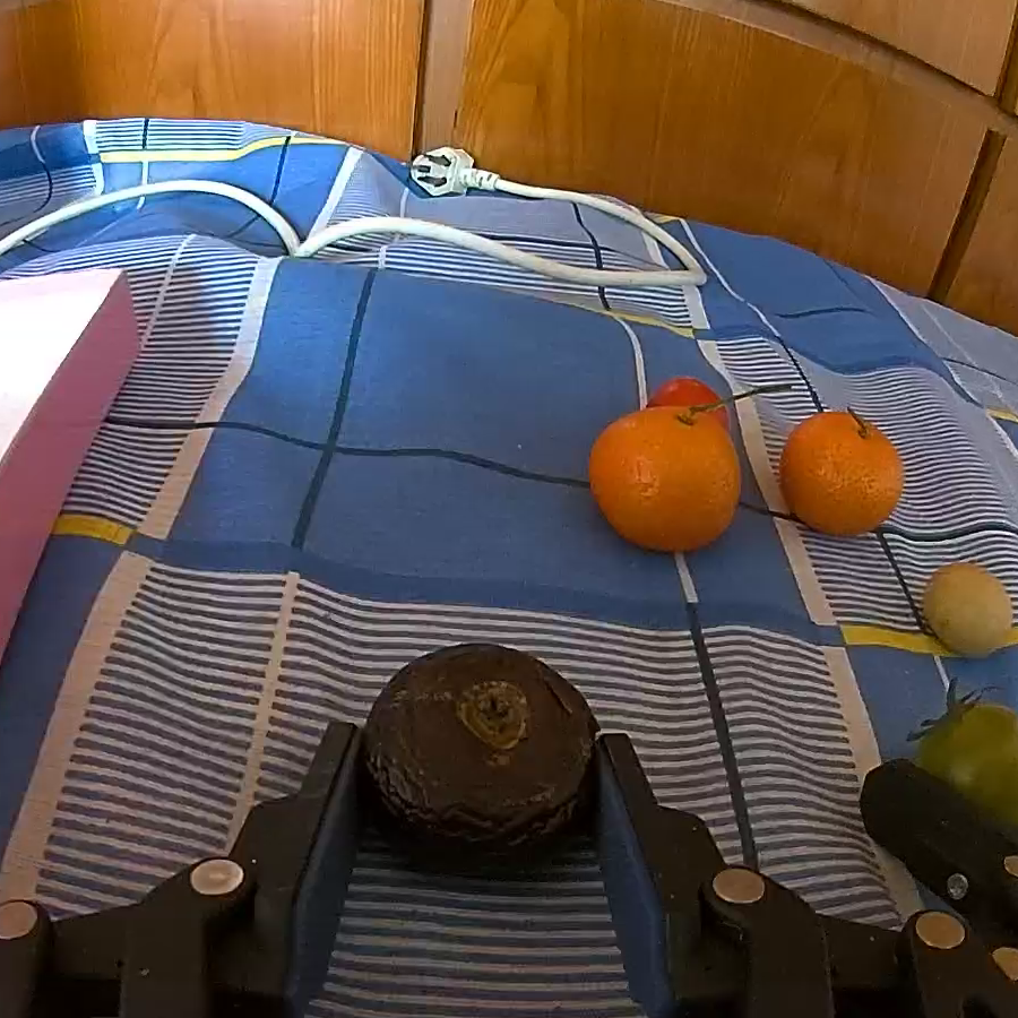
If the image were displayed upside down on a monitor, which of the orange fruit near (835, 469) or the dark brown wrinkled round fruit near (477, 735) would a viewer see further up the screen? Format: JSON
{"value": "the dark brown wrinkled round fruit"}
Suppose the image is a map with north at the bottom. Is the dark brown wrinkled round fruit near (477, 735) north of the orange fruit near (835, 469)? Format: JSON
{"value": "yes"}
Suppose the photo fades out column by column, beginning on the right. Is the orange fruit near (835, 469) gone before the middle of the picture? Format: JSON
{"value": "yes"}
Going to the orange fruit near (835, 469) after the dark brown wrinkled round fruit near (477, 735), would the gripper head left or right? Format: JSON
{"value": "right"}
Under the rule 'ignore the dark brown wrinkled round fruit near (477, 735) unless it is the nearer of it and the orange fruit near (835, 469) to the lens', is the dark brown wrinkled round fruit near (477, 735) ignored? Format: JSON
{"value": "no"}
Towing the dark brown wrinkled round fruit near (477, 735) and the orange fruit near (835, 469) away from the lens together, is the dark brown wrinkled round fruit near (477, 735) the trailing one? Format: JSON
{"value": "yes"}
